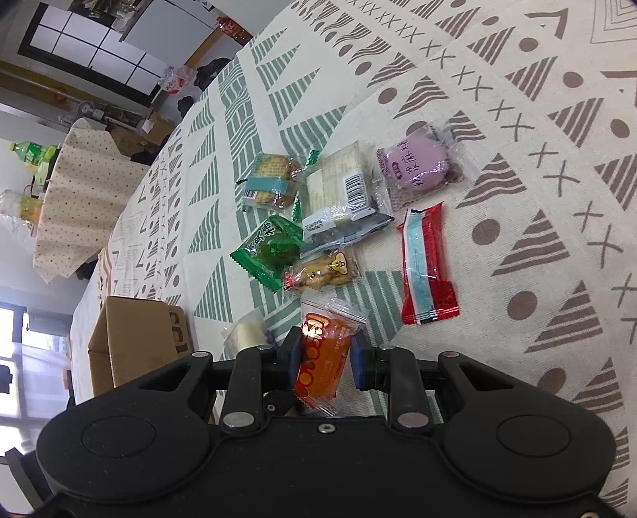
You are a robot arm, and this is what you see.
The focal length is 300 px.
With the box at column 138, row 335 as the reference, is the small packet at column 430, row 295 to its left or right in the image?
right
depth check: moving the box at column 138, row 335 to the small packet at column 430, row 295, does it go closer to the camera or farther from it?
closer
Does the green bar packet at column 273, row 247 come in wider than 10 centimeters? (Y/N)
N
Left or right: which way does the small packet at column 430, row 295 travel to reach the green bar packet at column 273, row 247 in this shot?
left
To get to the green bar packet at column 273, row 247, does the box at column 138, row 335 need to travel up or down in the frame?
up
